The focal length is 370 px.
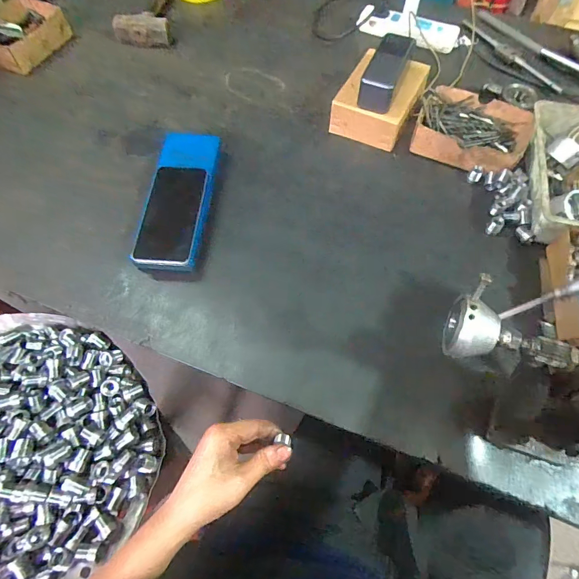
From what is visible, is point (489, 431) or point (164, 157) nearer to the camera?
point (489, 431)

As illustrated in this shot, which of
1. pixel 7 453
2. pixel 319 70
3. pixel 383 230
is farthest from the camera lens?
pixel 319 70

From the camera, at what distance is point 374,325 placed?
19.08 inches

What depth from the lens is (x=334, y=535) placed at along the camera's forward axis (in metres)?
0.461

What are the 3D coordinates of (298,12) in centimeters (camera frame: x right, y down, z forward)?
(2.0, -61.5, 81.8)

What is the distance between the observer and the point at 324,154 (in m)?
0.633

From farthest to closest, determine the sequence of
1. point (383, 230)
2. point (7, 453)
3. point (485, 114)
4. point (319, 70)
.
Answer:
point (319, 70)
point (485, 114)
point (383, 230)
point (7, 453)

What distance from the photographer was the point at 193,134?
0.620 meters

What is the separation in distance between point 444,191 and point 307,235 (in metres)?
0.246

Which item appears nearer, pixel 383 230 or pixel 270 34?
pixel 383 230

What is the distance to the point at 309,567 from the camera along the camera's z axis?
0.429 metres

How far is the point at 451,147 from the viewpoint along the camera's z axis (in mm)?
592

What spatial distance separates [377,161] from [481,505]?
21.59 inches

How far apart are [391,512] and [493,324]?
1.119 feet

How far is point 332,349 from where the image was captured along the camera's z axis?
48.2 cm

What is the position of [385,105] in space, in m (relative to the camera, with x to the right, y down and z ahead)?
(0.150, -0.287, 0.574)

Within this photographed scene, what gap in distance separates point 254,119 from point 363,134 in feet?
0.643

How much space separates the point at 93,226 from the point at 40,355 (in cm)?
30.3

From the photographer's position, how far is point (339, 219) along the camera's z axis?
0.568 metres

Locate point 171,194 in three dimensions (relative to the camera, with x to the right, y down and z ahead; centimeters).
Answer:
(-16.4, -13.2, 51.3)

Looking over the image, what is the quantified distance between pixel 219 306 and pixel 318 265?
0.151m

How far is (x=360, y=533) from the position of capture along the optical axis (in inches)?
18.55

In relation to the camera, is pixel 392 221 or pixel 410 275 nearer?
pixel 410 275
